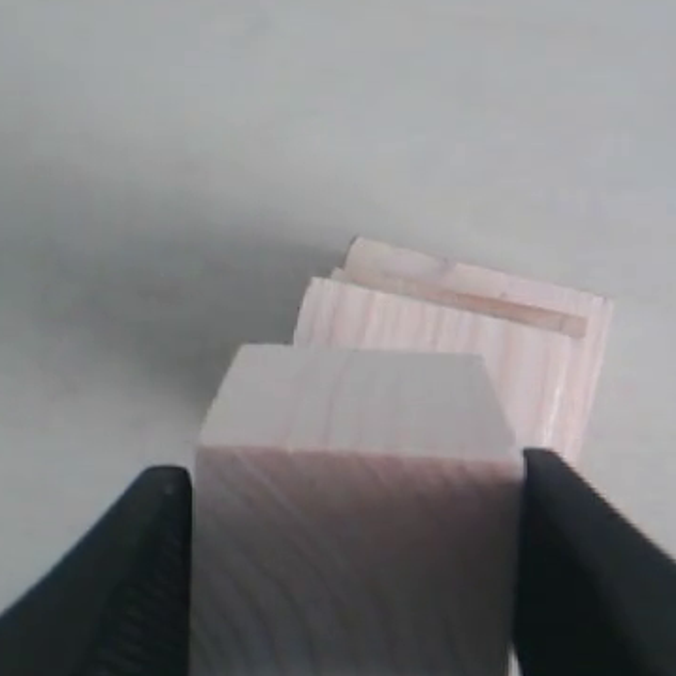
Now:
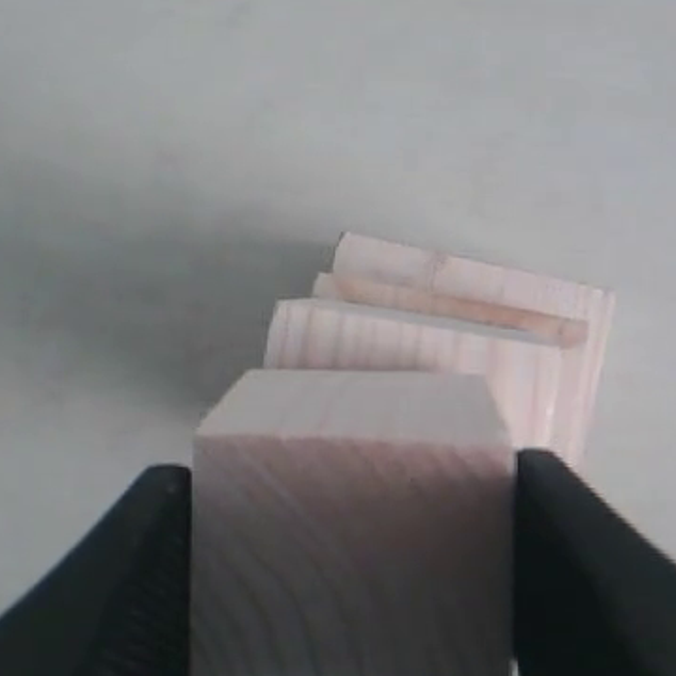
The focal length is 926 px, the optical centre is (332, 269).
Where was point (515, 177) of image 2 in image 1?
[518, 189]
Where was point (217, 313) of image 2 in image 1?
[229, 315]
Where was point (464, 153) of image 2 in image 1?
[469, 165]
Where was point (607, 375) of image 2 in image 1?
[604, 380]
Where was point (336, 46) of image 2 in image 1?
[347, 60]
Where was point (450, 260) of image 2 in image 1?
[457, 266]
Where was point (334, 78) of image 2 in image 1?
[345, 91]
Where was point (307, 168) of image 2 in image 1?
[318, 177]
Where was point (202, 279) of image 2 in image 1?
[215, 282]
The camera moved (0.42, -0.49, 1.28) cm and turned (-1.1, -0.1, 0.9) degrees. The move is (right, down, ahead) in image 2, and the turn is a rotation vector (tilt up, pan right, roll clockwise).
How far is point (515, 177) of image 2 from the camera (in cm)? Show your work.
In image 1: (518, 189)
Lens distortion: small
Corrected for the turn = (518, 189) rotated by (1.1, 0.1, -0.9) degrees = (519, 168)
Disparity in y = 168 - 177 = -9 px, too small to triangulate
Estimated depth: about 34.0 cm
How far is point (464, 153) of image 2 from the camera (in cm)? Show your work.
In image 1: (469, 165)
Lens distortion: small
Corrected for the turn = (469, 165) rotated by (1.1, 0.1, -0.9) degrees = (469, 145)
Disparity in y = 145 - 153 = -8 px, too small to triangulate
Estimated depth: about 34.3 cm
